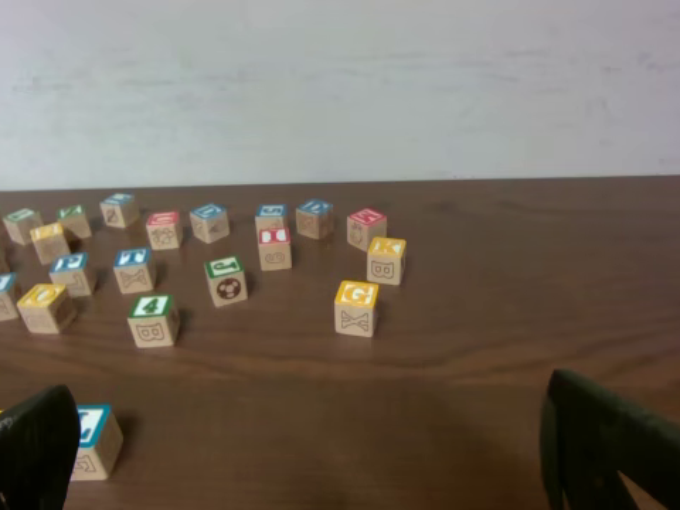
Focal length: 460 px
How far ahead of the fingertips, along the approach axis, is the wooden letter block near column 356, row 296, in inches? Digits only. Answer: 9.1
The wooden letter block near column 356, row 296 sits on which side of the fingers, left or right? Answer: right
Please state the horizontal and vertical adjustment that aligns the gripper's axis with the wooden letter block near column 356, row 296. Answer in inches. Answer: right by 1.6, down by 4.1
